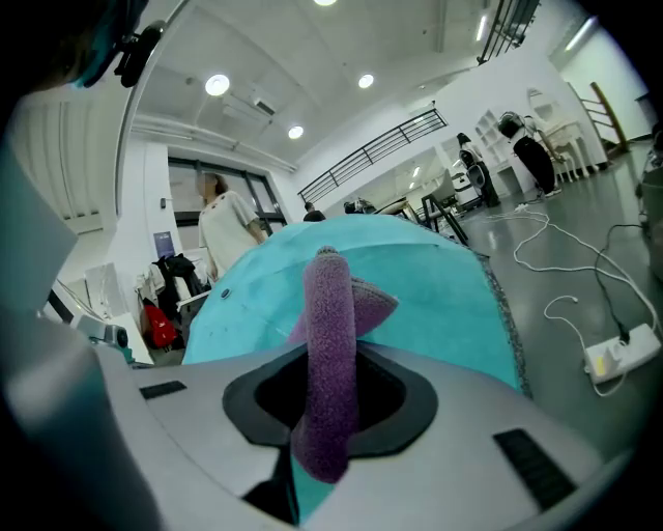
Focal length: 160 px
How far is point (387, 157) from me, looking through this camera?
454.3 cm
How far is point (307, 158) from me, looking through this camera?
570.4 cm
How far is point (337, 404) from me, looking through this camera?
8.5 cm
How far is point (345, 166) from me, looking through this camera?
525.6 cm
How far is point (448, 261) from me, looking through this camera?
23.2 cm
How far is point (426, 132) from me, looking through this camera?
392.9 cm
